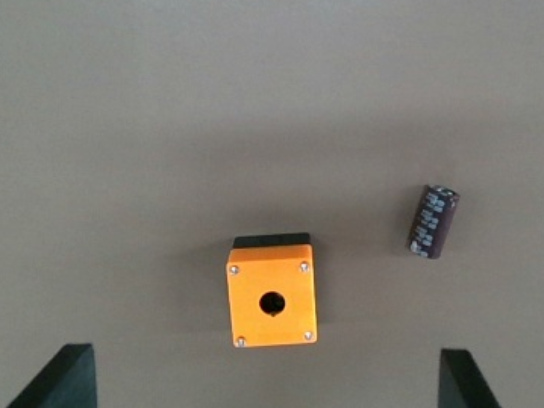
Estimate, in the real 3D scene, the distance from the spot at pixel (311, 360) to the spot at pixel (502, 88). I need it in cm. About 31 cm.
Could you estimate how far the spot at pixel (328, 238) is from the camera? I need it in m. About 0.55 m.
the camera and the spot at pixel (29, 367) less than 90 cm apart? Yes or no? Yes.
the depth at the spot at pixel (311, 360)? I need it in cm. About 59 cm.
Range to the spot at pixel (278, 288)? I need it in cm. About 50 cm.
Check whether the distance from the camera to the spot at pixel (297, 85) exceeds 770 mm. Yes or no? No.
